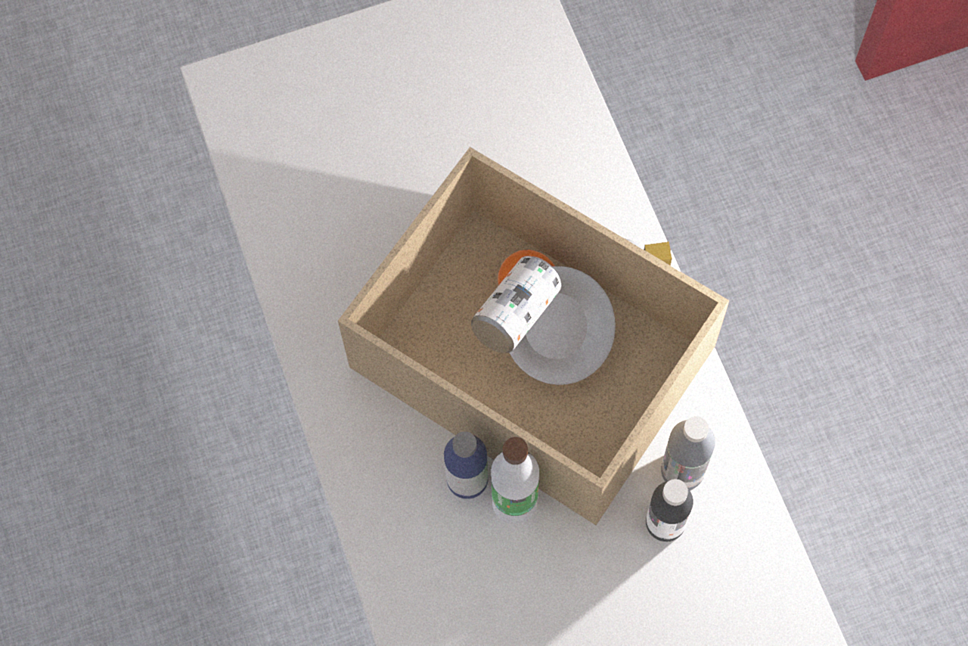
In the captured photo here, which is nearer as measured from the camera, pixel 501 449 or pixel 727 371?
pixel 501 449

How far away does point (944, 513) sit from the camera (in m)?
3.00

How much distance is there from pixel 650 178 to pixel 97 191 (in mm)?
1074

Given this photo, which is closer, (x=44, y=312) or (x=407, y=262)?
(x=407, y=262)

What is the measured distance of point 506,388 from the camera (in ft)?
7.50

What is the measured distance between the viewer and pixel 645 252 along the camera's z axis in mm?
2175

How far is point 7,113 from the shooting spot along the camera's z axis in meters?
3.34

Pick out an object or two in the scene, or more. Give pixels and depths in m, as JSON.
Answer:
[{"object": "plate", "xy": [569, 332], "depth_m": 2.270}]

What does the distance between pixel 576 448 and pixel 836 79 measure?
1.39m

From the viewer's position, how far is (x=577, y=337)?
2.27 m

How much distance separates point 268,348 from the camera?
123.74 inches

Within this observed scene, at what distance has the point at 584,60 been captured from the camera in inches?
97.62

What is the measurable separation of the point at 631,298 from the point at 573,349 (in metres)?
0.11

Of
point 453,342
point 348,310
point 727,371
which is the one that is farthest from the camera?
point 727,371

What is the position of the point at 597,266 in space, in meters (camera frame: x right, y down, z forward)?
(0.155, -0.077, 2.286)

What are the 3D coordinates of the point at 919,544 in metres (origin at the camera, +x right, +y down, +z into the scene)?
(0.772, 0.392, 2.985)

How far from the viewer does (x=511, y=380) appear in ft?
7.51

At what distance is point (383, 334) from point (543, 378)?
0.24 metres
